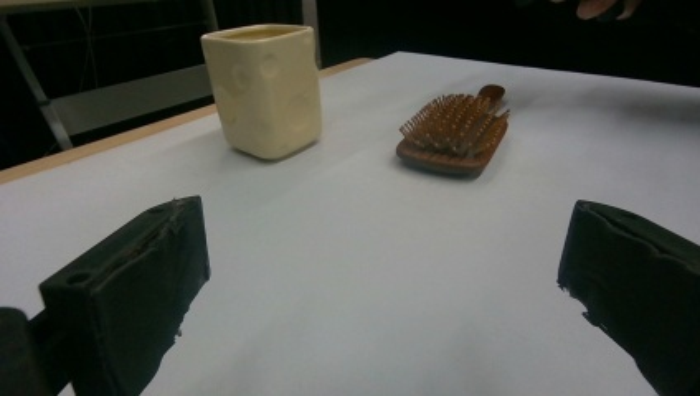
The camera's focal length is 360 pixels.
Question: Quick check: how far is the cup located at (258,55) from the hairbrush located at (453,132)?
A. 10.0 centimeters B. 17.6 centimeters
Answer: B

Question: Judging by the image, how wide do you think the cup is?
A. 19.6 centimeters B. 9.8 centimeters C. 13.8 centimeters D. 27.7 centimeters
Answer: B

